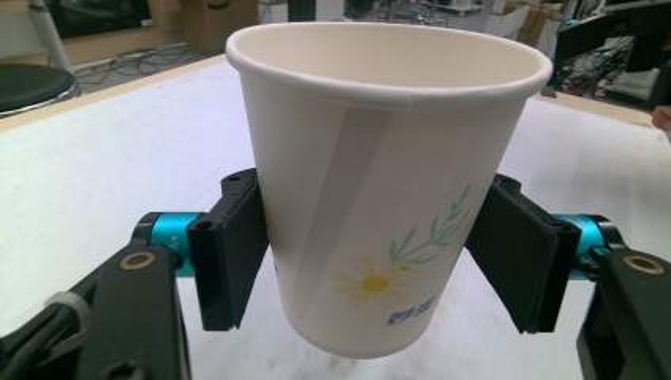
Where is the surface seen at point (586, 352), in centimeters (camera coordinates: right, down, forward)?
(5.1, 3.3, 6.9)

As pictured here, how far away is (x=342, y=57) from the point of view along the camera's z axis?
0.351ft

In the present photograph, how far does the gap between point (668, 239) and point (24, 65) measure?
136.5cm

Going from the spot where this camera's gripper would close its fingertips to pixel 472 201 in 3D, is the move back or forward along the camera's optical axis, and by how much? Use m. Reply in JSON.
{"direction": "back", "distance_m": 0.039}

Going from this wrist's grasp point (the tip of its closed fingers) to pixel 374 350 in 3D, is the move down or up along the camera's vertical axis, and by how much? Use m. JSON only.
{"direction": "down", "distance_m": 0.037}

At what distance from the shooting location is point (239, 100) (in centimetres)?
35.9

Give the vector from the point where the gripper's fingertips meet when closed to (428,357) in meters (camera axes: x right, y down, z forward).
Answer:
(0.032, 0.069, 0.042)

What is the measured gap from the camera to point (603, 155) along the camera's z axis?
32.1 cm

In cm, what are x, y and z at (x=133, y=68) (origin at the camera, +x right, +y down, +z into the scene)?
(-127.5, -76.2, 215.2)

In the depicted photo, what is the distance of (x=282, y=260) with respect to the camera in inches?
3.59

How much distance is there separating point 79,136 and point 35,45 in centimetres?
171.0

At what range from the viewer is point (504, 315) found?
0.175 metres

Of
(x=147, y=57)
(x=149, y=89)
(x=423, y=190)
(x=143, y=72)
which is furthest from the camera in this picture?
(x=147, y=57)

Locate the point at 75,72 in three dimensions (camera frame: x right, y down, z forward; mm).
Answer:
(-1567, -707, 2047)

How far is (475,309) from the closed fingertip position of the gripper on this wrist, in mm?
104

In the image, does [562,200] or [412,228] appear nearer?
[412,228]

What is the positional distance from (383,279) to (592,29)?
27.0 cm

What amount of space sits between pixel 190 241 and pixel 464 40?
8.6 centimetres

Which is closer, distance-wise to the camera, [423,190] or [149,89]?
[423,190]

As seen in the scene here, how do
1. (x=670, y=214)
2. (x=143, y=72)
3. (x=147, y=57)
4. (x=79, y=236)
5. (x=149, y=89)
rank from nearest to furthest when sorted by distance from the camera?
(x=79, y=236) → (x=670, y=214) → (x=149, y=89) → (x=143, y=72) → (x=147, y=57)

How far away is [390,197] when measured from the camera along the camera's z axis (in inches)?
2.57

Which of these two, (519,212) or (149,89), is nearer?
(519,212)

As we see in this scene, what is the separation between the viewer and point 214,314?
78mm

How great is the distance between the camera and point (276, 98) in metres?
0.062

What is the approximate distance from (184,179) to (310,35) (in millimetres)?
183

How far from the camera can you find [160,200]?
22.7 cm

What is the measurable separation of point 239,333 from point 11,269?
12.7 cm
